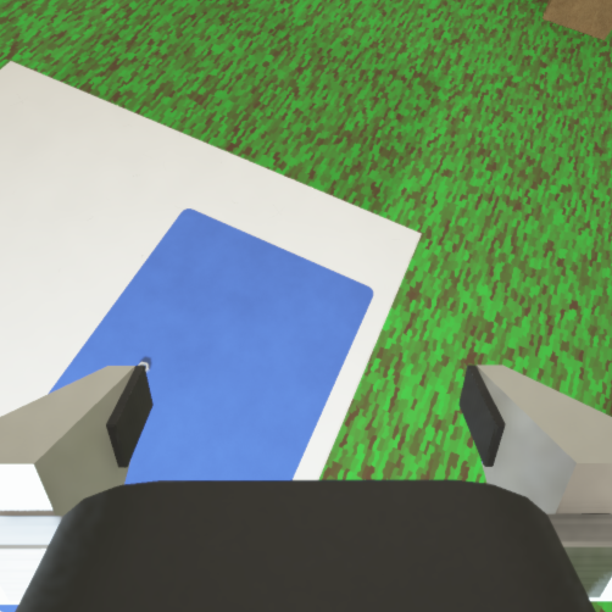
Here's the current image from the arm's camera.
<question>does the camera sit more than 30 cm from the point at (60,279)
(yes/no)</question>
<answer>Yes</answer>
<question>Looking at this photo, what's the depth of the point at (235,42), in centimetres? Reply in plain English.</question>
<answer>Its depth is about 197 cm.</answer>
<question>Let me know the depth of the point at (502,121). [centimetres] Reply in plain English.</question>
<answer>189 cm, roughly.</answer>
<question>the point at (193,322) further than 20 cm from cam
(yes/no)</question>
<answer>Yes</answer>
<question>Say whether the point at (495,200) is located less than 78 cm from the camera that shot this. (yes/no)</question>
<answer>No</answer>
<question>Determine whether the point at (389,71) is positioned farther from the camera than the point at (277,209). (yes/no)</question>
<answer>Yes</answer>
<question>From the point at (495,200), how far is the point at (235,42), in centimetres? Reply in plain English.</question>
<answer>Estimated: 130 cm.</answer>
